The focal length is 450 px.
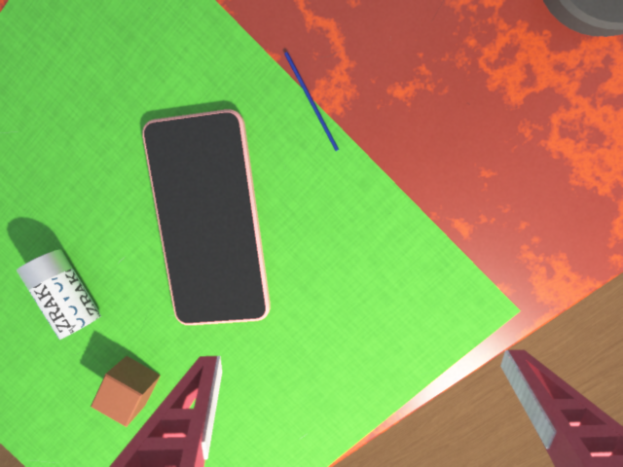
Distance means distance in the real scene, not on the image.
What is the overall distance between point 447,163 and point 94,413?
0.351m

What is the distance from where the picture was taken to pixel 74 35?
32.6 cm

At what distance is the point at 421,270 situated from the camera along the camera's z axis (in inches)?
12.81

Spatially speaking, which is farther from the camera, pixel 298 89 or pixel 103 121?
pixel 103 121

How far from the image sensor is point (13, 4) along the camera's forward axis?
1.073 feet

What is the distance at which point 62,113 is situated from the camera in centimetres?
33.8

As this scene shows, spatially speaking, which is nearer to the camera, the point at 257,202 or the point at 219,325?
the point at 257,202

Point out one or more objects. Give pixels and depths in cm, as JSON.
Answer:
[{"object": "phone", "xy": [207, 217], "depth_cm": 33.0}, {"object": "battery", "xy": [58, 293], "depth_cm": 33.3}, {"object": "cube", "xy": [125, 390], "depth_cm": 33.8}]

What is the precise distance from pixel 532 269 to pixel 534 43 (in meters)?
0.151

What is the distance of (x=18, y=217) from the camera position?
0.359 metres

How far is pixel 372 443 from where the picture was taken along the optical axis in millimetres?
1138

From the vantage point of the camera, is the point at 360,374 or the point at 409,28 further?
the point at 360,374

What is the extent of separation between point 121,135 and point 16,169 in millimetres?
93

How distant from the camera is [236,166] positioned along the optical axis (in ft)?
1.050

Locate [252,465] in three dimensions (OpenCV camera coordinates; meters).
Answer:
(-0.049, 0.192, 0.374)

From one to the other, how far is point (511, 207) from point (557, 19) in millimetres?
121

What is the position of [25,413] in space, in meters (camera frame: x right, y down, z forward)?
(-0.249, 0.157, 0.393)

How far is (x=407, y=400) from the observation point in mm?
345
